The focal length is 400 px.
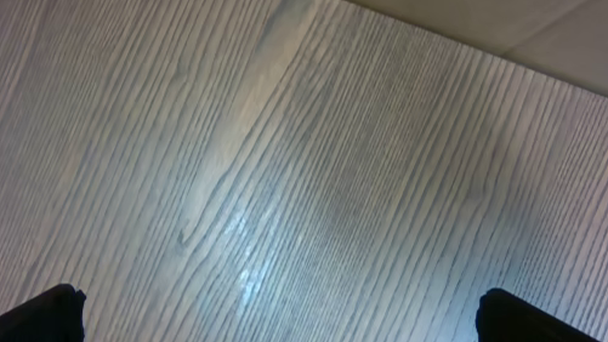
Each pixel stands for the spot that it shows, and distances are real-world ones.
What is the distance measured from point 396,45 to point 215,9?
16.9 centimetres

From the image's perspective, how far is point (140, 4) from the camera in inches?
14.21

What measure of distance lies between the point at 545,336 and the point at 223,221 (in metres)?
0.301

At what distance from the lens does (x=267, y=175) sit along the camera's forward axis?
0.352 metres

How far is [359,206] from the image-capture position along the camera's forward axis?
1.144 feet

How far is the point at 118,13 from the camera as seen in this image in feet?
1.185

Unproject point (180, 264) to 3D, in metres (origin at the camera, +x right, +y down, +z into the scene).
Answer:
(-0.111, 0.084, 0.351)

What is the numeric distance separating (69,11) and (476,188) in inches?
16.12

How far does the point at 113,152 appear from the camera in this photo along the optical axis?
14.03 inches

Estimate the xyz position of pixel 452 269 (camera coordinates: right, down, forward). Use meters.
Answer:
(0.127, 0.085, 0.345)

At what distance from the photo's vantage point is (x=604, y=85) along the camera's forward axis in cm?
33.9

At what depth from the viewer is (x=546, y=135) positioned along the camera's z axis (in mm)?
346

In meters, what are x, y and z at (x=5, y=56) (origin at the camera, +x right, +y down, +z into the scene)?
(-0.287, -0.110, 0.363)

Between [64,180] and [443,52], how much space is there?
0.365m

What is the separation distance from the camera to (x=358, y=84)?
35.2cm

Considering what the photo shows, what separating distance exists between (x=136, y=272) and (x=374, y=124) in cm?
25.2

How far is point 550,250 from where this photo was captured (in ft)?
1.125

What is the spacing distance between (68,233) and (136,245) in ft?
0.217
